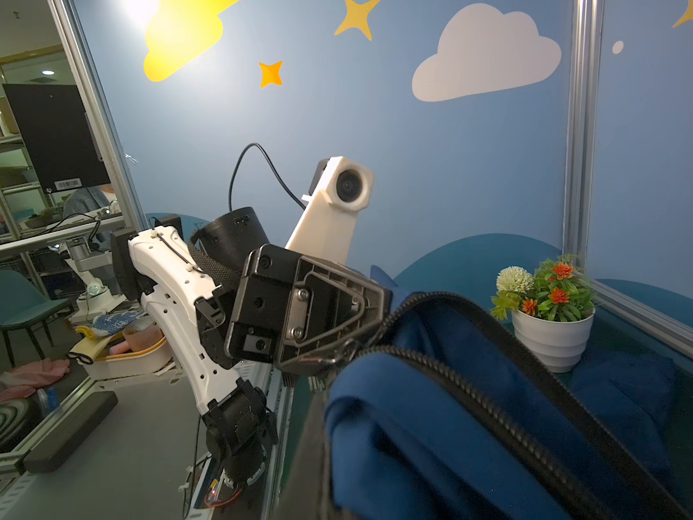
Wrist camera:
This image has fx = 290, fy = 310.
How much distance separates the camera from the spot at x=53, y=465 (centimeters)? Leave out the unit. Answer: 54.4
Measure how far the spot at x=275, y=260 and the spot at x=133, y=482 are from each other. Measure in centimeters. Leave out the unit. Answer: 59.8
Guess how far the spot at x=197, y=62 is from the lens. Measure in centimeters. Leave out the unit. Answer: 58.8
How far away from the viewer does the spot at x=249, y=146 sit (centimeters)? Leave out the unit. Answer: 64.3
